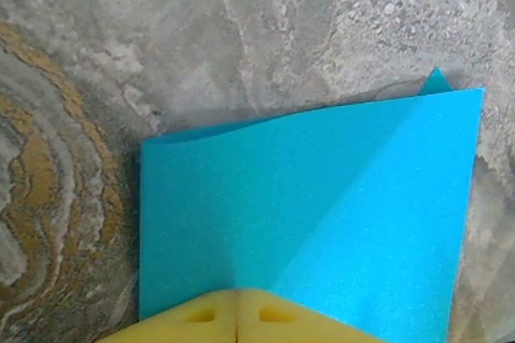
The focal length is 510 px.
Measured at the fingertips, my distance to the paper at (322, 205) is 29mm.
